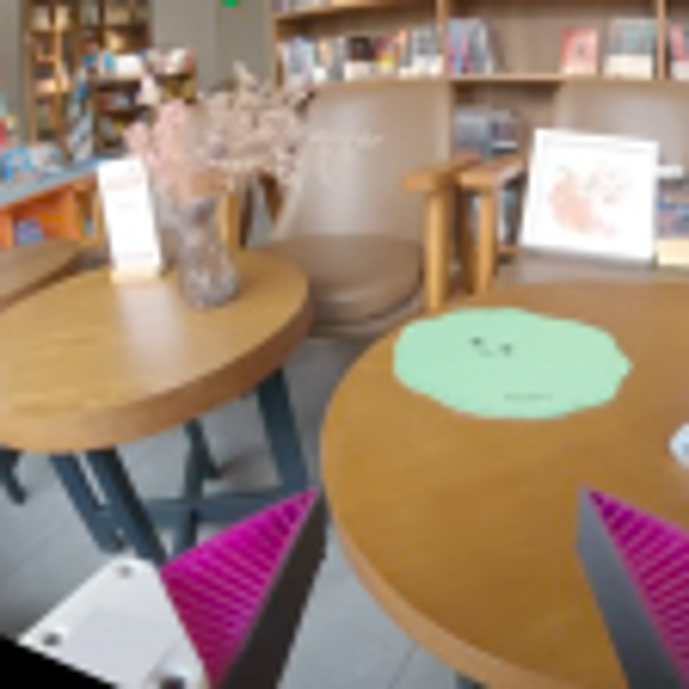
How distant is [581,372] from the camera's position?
50.8 cm

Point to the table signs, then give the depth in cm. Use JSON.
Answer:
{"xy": [593, 199], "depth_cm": 108.5}

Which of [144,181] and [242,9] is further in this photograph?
[242,9]

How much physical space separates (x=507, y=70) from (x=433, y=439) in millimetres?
2213

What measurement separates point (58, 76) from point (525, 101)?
453.9 cm

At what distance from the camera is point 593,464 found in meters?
0.39

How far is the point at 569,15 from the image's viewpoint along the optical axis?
1.86 m

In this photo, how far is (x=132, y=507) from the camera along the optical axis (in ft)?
2.33

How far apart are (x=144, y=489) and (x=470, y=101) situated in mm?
2063

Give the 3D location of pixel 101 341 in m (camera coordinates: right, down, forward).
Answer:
(-0.351, 0.003, 0.714)

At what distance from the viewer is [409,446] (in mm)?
453

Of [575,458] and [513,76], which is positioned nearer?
[575,458]

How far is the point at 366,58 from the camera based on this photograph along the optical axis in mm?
2267

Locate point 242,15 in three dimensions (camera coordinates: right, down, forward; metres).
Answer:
(-1.389, -3.778, 5.433)

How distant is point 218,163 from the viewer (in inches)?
26.20

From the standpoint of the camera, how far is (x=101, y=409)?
551 mm

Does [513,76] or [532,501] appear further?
[513,76]

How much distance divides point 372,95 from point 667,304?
1.06 meters
